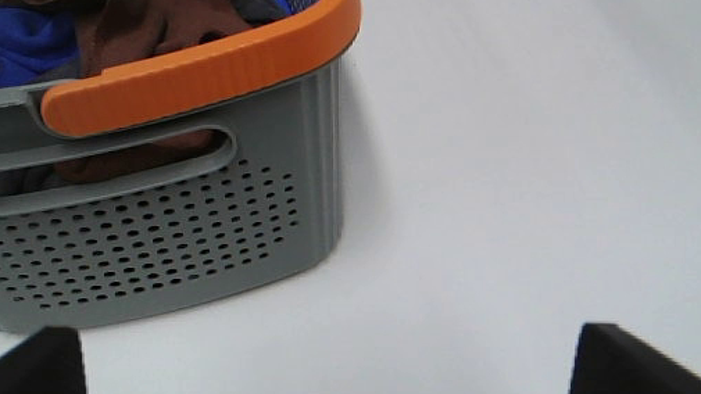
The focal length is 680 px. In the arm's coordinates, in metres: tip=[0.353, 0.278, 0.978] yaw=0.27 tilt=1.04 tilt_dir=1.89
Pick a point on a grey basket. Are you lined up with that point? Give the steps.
Grey basket: at (151, 246)
Spot straight below the gripper: below the picture
Offset right in the picture ≈ -0.104 m
Offset up in the picture ≈ 0.153 m
Picture right, in the arm's axes = (cos(yaw), sin(yaw)) = (cos(0.27), sin(0.27)) = (0.964, 0.267)
Picture up, in the arm's axes = (-sin(yaw), cos(yaw)) = (-0.267, 0.964)
Move = offset right × picture right + offset up × picture up = -0.104 × (0.964, 0.267) + 0.153 × (-0.267, 0.964) = (-0.141, 0.120) m
Target = tip + move = (0.353, 0.278) + (-0.141, 0.120) = (0.212, 0.398) m
Distance to move = √((-0.141)² + 0.120²) = 0.185 m
Lined up (within 0.02 m)? 0.185 ≥ 0.02, so no
